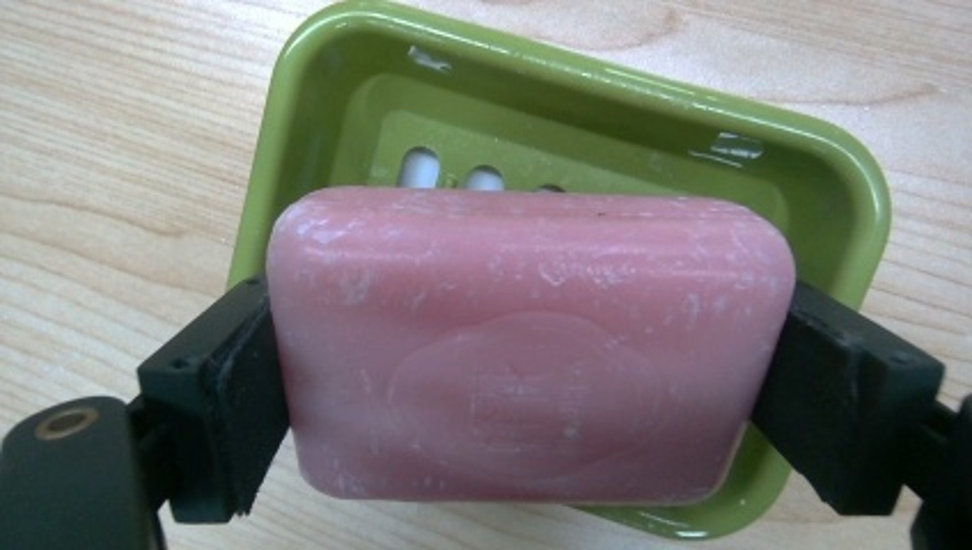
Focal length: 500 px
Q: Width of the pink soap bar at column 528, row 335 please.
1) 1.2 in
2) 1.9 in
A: 2
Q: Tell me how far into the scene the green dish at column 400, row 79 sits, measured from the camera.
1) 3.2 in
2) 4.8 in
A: 2
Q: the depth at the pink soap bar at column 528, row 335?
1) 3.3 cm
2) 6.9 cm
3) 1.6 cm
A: 2
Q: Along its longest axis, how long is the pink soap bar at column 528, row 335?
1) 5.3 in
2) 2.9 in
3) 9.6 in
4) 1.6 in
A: 2
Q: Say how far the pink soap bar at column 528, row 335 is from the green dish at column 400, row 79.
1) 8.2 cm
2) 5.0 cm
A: 1
